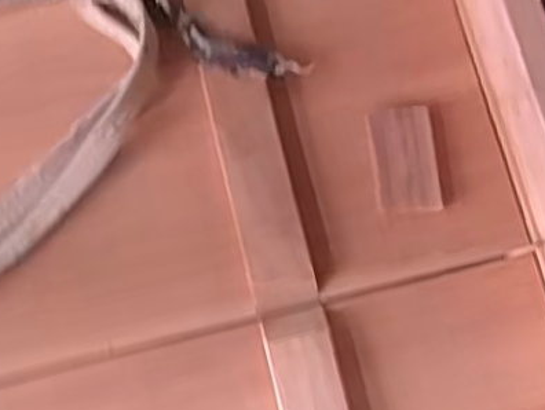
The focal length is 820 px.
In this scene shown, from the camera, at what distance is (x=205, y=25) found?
0.978m

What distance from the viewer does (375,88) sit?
3.253ft

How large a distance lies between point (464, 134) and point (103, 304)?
47.4 centimetres

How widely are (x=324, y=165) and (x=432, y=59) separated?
19.3 centimetres

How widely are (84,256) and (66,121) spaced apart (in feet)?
0.627

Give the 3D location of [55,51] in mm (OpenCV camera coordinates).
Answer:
(-279, -198, 1044)

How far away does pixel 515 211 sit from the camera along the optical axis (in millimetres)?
957

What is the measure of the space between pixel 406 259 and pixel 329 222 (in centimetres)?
10.1

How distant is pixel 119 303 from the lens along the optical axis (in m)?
0.952

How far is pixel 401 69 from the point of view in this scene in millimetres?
997

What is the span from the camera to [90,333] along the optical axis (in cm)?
95.2

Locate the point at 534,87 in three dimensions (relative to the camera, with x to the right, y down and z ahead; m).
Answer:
(0.278, -0.125, 0.857)

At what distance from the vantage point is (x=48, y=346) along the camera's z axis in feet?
3.121

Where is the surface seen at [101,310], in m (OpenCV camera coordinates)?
(-0.198, 0.121, 0.953)

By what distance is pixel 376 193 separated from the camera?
0.947 meters

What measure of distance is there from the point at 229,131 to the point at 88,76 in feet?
0.717

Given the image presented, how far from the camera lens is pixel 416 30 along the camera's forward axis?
39.58 inches

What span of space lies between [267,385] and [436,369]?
0.641 ft
